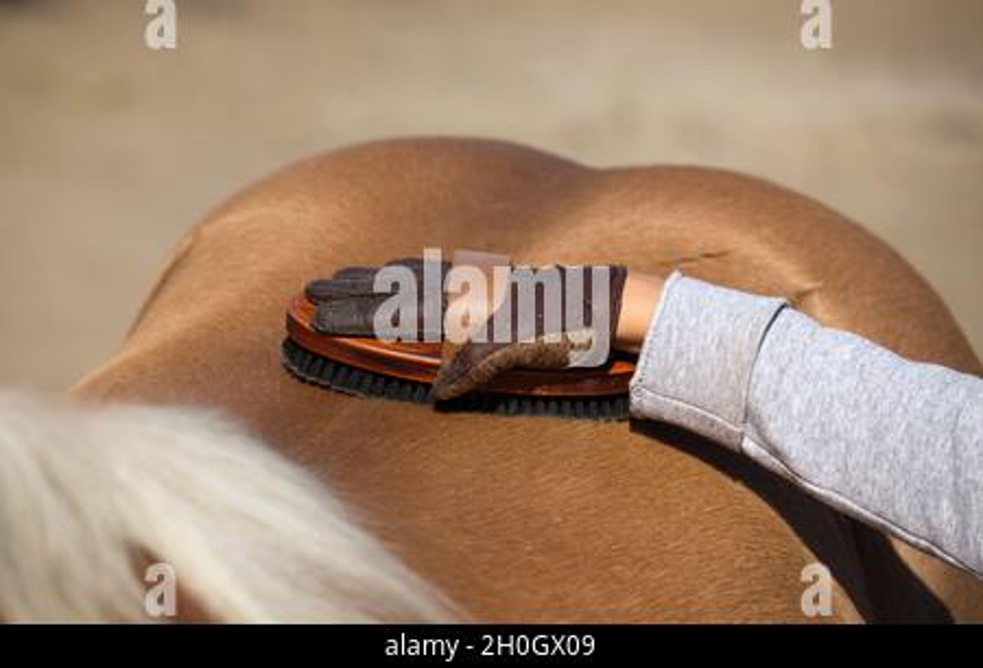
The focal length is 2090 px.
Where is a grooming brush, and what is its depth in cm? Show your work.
Pixel: (422, 370)
Opposite edges: (282, 348), (628, 404)
Size in the image = sqrt((628 - 282)^2 + (404 - 348)^2) = 351 px
Actual size: about 21.0 cm
Distance = focal length * actual size / size in the image = 2090 * 21.0 / 351 = 125.0 cm
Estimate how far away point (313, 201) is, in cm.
163.6
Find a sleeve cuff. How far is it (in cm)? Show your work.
Pixel: (702, 359)
Opposite edges: (682, 426), (724, 289)
Size in the image = sqrt((724 - 682)^2 + (426 - 289)^2) = 143 px
Actual size: about 8.3 cm
Distance = focal length * actual size / size in the image = 2090 * 8.3 / 143 = 121.3 cm
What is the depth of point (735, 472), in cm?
126.4
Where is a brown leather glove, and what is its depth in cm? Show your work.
Pixel: (505, 332)
Opposite edges: (315, 313), (617, 324)
Size in the image = sqrt((617 - 315)^2 + (324 - 313)^2) = 302 px
Actual size: about 17.6 cm
Distance = focal length * actual size / size in the image = 2090 * 17.6 / 302 = 121.8 cm
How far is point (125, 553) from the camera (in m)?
0.973
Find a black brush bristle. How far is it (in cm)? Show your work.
Pixel: (420, 391)
Opposite edges: (285, 365), (625, 418)
Size in the image = sqrt((625 - 285)^2 + (418 - 365)^2) = 344 px
Actual size: about 20.8 cm
Distance = focal length * actual size / size in the image = 2090 * 20.8 / 344 = 126.4 cm
